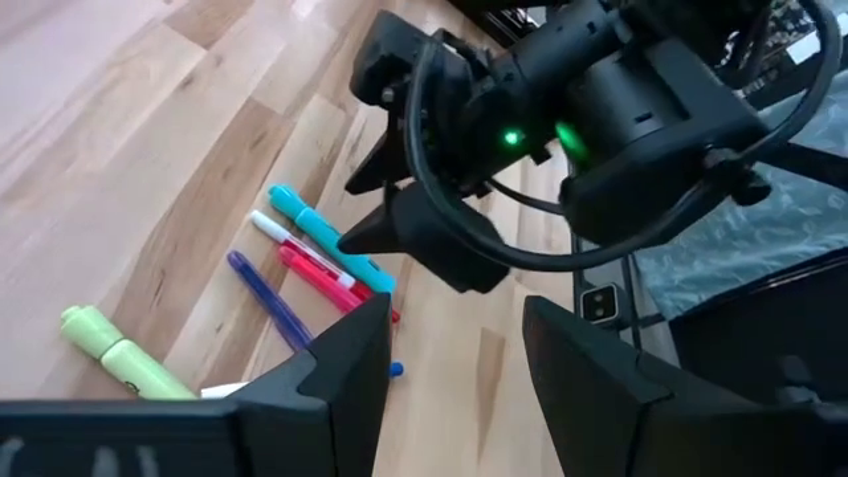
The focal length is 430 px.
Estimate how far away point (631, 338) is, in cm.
236.0
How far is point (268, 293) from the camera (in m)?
0.291
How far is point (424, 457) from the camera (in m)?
0.313
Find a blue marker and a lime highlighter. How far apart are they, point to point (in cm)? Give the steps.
Blue marker: at (286, 200), depth: about 32.4 cm
Lime highlighter: at (89, 330), depth: about 21.9 cm
Difference in the image plane: about 10.3 cm
Depth difference = 32.4 - 21.9 = 10.5 cm
Straight-line distance = sqrt(difference in the image plane^2 + depth difference^2) = sqrt(10.3^2 + 10.5^2) = 14.7 cm
